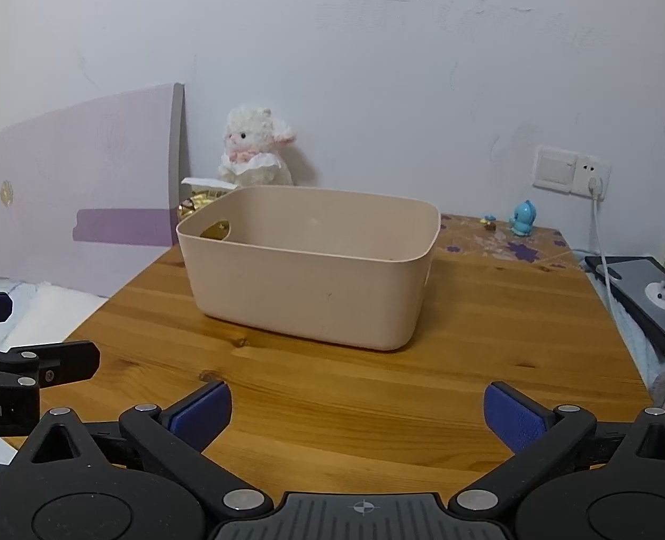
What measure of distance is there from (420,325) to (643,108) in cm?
67.4

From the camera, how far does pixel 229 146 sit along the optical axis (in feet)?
2.386

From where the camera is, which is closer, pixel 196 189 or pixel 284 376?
pixel 284 376

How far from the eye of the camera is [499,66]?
24.95 inches

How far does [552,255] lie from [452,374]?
1.270 ft

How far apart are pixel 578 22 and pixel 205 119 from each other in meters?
0.810

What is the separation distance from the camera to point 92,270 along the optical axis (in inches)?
37.32

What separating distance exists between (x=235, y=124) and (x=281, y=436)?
594 mm

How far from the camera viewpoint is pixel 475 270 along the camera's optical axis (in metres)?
0.576

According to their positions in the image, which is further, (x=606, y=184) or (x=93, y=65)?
(x=93, y=65)

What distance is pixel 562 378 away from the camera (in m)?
0.359

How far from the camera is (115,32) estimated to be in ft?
2.465

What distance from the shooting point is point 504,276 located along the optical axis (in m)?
0.557

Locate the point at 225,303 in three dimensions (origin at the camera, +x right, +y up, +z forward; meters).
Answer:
(-0.120, -0.037, 0.435)

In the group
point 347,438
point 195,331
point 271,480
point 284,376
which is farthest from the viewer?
point 195,331

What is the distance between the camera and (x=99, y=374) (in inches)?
14.82

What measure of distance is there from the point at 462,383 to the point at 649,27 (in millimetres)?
803

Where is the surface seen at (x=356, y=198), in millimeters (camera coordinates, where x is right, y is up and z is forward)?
(32, 97, 531)

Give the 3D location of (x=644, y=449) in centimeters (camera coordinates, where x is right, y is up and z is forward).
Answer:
(7.2, -4.1, 6.4)

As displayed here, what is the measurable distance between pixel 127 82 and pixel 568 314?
1044 millimetres

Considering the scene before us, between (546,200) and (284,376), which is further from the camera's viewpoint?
(546,200)

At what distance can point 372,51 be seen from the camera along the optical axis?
2.230 feet

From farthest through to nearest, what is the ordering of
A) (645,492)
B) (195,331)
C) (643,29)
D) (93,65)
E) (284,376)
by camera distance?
(93,65), (643,29), (195,331), (284,376), (645,492)
